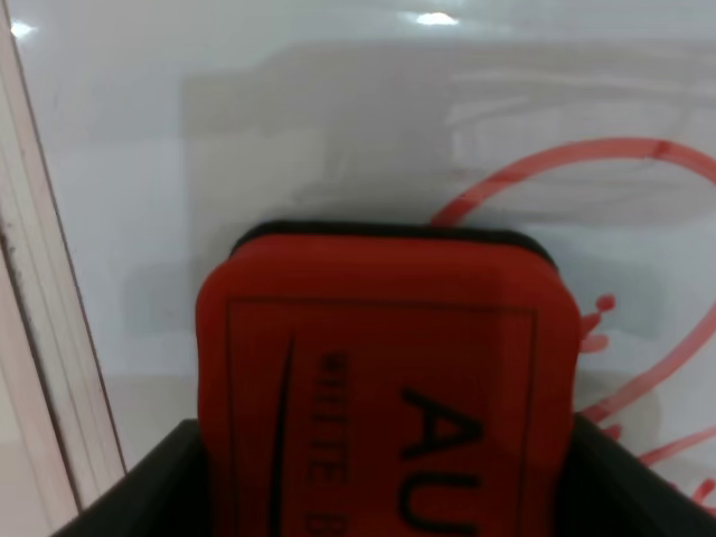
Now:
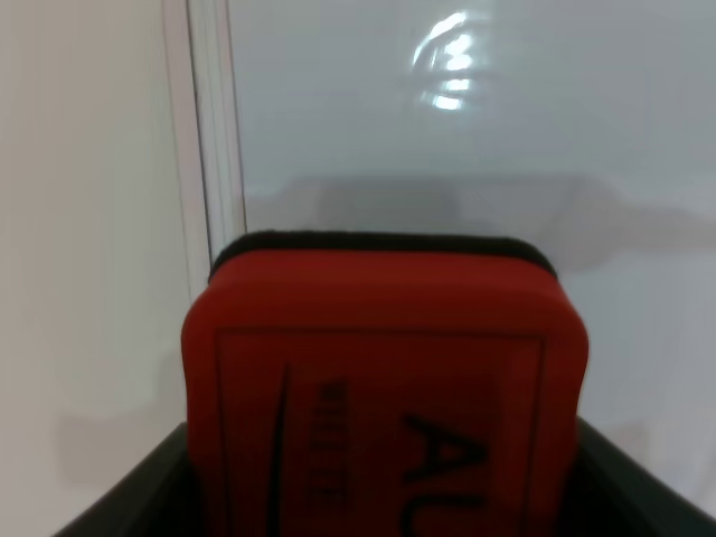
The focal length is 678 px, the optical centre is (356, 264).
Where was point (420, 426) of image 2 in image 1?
moved
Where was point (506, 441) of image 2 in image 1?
moved
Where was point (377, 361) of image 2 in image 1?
moved
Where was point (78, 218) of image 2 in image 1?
out of view
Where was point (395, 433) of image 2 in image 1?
moved
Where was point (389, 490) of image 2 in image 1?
moved
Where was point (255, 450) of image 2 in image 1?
moved
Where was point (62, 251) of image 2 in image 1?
out of view
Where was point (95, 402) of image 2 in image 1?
out of view
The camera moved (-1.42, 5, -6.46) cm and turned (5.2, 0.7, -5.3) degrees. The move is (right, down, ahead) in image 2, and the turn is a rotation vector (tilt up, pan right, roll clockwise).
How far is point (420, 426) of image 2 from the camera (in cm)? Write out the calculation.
Match in image 1: it moved, so can't triangulate
Estimated depth ≈ 9.3 cm
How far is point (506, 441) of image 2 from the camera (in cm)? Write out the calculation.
Match in image 1: it moved, so can't triangulate
Estimated depth ≈ 9.3 cm
